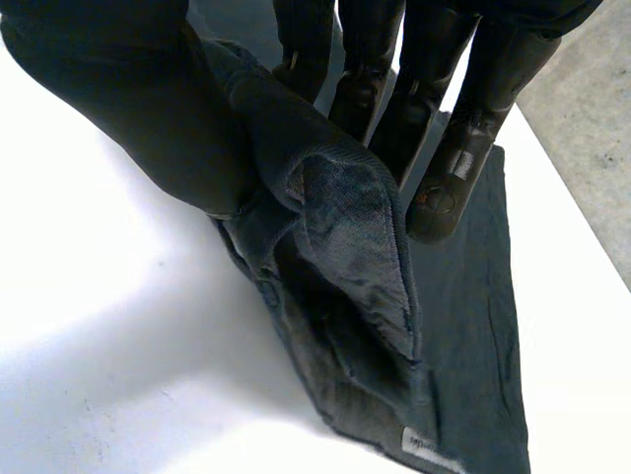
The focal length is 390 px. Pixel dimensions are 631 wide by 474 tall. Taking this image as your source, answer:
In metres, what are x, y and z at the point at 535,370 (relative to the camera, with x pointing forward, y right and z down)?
(0.412, 0.239, 0.146)

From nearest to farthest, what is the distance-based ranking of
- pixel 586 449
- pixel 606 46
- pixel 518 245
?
pixel 586 449, pixel 518 245, pixel 606 46

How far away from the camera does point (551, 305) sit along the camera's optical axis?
0.492m

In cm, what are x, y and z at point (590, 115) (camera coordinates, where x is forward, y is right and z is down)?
(65.5, 47.4, -20.2)

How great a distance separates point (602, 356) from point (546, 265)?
13.7 cm

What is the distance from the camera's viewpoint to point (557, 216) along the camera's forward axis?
2.035ft

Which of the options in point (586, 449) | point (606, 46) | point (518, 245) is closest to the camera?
point (586, 449)

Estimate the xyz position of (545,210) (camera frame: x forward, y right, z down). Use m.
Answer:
(0.604, 0.366, -0.036)

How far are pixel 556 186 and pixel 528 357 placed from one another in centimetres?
39.5

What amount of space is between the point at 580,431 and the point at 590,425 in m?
0.025

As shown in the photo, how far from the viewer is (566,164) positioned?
2.283 ft

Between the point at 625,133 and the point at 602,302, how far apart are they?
279 millimetres

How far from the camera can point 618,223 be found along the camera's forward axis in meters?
0.655

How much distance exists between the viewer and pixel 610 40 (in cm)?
61.6

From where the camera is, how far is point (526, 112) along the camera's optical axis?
2.389 ft

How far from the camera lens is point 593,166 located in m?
0.666

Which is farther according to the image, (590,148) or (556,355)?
(590,148)

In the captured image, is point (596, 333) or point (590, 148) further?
point (590, 148)

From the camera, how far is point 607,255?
67.4cm

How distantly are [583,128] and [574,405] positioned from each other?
1.561 ft

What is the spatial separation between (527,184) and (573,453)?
37.9cm

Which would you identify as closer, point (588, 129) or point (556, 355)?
point (556, 355)

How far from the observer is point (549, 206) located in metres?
0.620
